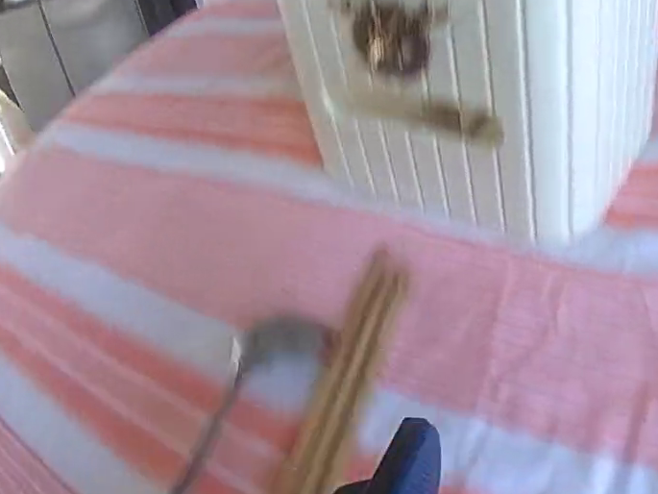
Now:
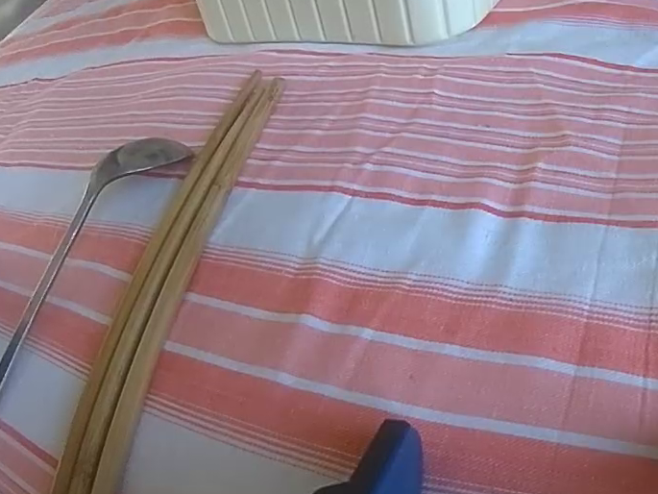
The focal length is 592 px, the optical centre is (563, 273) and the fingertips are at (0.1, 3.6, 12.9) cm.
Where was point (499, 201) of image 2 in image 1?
[616, 443]
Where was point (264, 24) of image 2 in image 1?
[388, 184]
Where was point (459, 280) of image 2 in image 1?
out of view
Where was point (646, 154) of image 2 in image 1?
out of view
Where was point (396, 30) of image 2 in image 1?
[521, 225]
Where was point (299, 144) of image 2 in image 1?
[437, 350]
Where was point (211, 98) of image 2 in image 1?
[341, 264]
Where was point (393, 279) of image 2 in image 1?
out of view
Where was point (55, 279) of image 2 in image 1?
[209, 437]
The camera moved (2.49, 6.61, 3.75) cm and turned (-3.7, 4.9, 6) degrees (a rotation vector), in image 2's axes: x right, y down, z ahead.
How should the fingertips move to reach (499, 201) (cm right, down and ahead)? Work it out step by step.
In image 1: (616, 443)
Lens distortion: small
Without the rotation = (616, 443) rotated by (3.7, -4.9, -6) degrees = (580, 398)
Shift in y = 398 - 201 = 197 px
Pixels from centre = 398 - 273 = 125 px
Depth = (focal length * move down - pixels from centre * move ahead) / shift = (592 * 6.61 - 125 * 3.75) / 197 = (3913.12 - 468.75) / 197 = 3444.37 / 197 = 17.5 cm
Right of the camera = (x - centre x) * depth / focal length = (499 - 563) * 17.5 / 592 = -1.9 cm
Down from the camera = (y - centre y) * depth / focal length = (201 - 273) * 17.5 / 592 = -2.1 cm
Offset = (right, down, depth) - fingertips = (-1.9, -2.1, 17.5) - (0.1, 3.6, 12.9) = (-2.0, -5.7, 4.6) cm
Between the fingers? no
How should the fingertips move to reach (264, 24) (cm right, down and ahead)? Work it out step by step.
In image 1: (388, 184)
Lens distortion: too large to triangulate
Depth ~ 23.1 cm
Right of the camera ~ -13.8 cm
Down from the camera ~ -11.5 cm
Offset = (right, down, depth) - fingertips = (-13.8, -11.5, 23.1) - (0.1, 3.6, 12.9) = (-13.9, -15.1, 10.2) cm
Between the fingers? no
